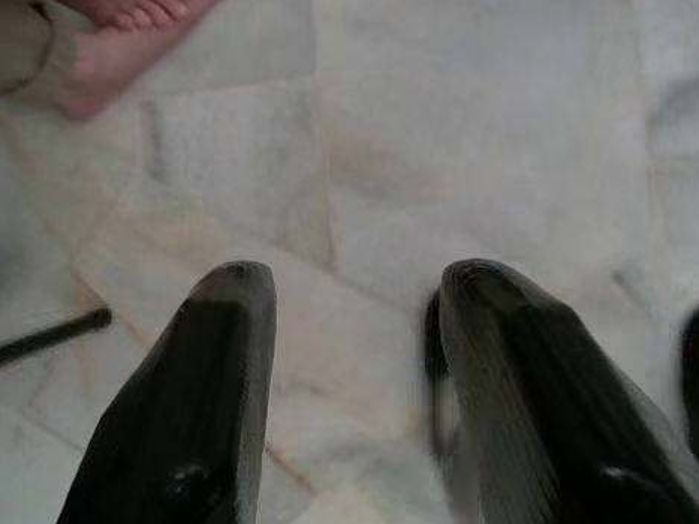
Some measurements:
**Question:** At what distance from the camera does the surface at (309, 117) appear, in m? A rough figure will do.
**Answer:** 0.69

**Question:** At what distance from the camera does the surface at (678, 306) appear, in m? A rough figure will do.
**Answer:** 0.63

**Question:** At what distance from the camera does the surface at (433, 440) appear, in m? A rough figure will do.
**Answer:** 0.66

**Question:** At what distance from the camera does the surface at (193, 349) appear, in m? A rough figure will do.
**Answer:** 0.07

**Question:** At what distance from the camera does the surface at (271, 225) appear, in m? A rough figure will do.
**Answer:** 0.69

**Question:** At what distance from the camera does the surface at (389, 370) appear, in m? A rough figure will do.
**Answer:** 0.67

